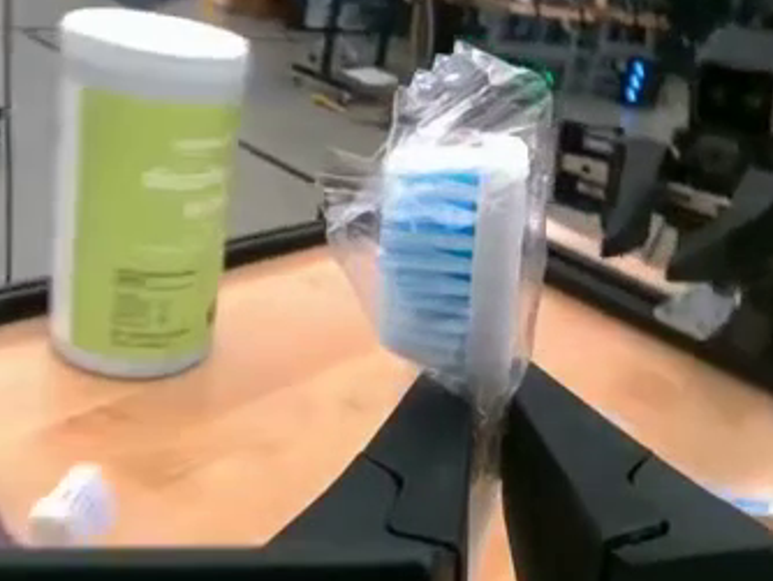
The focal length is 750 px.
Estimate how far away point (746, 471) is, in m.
0.528
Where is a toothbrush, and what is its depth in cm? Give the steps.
Position in the image: (452, 232)
Edges: (443, 380), (459, 142)
Size in pixels = sqrt((459 - 443)^2 + (380 - 142)^2) = 239 px
Real size: about 3.1 cm
Distance from the camera = focal length * real size / size in pixels = 750 * 3.1 / 239 = 9.7 cm
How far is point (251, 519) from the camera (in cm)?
39.3
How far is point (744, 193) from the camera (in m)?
0.364
